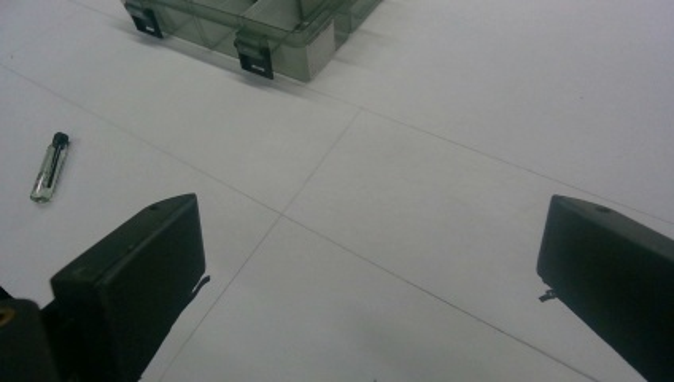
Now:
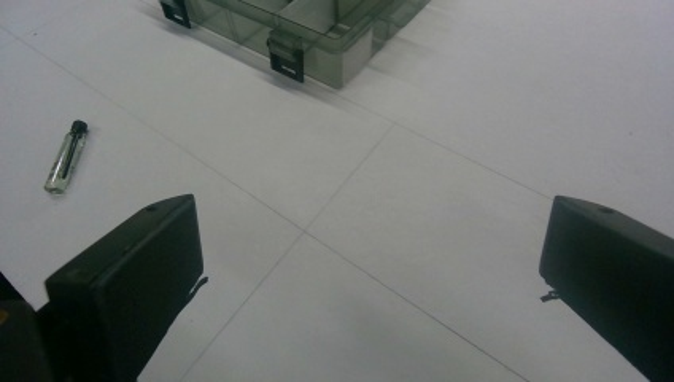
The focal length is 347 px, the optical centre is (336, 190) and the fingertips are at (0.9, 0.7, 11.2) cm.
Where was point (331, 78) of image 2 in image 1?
[298, 72]
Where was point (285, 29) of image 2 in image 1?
[250, 29]
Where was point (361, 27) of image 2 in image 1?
[322, 21]
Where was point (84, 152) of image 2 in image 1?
[67, 161]
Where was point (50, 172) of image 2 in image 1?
[34, 182]
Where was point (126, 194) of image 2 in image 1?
[110, 197]
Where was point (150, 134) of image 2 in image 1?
[129, 139]
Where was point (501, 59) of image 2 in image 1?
[459, 42]
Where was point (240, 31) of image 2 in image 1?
[210, 36]
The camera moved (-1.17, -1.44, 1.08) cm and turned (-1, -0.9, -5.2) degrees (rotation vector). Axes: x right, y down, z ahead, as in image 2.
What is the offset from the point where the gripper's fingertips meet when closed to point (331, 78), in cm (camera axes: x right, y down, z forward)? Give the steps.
Match in image 1: (298, 72)
Lens distortion: small
Without the rotation = (298, 72) rotated by (1, 0.9, 5.2) degrees = (314, 63)
Shift in x = 314 - 331 = -17 px
Pixels from centre = 314 - 336 = -22 px
Depth = (focal length × move right - pixels from centre × move ahead) / shift = (347 × (-1.17) - (-22) × 1.08) / (-17) = (-405.99 - (-23.76)) / (-17) = -382.23 / (-17) = 22.5 cm
Right of the camera = (x - centre x) × depth / focal length = (331 - 336) × 22.5 / 347 = -0.3 cm
Down from the camera = (y - centre y) × depth / focal length = (78 - 190) × 22.5 / 347 = -7.3 cm
From the fingertips = (right, down, depth) - fingertips = (-0.3, -7.3, 22.5) - (0.9, 0.7, 11.2) = (-1.2, -8.0, 11.3) cm
Between the fingers? no
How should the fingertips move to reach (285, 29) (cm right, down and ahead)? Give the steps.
Match in image 1: (250, 29)
Lens distortion: small
Without the rotation = (250, 29) rotated by (1, 0.9, 5.2) degrees = (270, 15)
Shift in x = 270 - 285 = -15 px
Pixels from centre = 270 - 336 = -66 px
Depth = (focal length × move right - pixels from centre × move ahead) / shift = (347 × (-1.17) - (-66) × 1.08) / (-15) = (-405.99 - (-71.28)) / (-15) = -334.71 / (-15) = 22.3 cm
Right of the camera = (x - centre x) × depth / focal length = (285 - 336) × 22.3 / 347 = -3.3 cm
Down from the camera = (y - centre y) × depth / focal length = (29 - 190) × 22.3 / 347 = -10.3 cm
From the fingertips = (right, down, depth) - fingertips = (-3.3, -10.3, 22.3) - (0.9, 0.7, 11.2) = (-4.2, -11.0, 11.1) cm
Between the fingers? no
